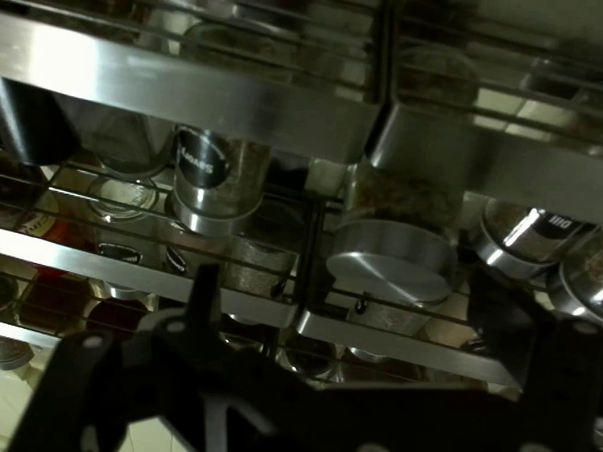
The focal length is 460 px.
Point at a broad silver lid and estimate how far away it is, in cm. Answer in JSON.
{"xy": [391, 257], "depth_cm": 14.7}
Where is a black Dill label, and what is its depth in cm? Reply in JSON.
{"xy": [554, 225], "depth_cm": 20.2}
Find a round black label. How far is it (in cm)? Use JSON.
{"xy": [201, 159], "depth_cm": 18.6}
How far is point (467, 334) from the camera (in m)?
0.24
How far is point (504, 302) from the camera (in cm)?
13.8
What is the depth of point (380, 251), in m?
0.15
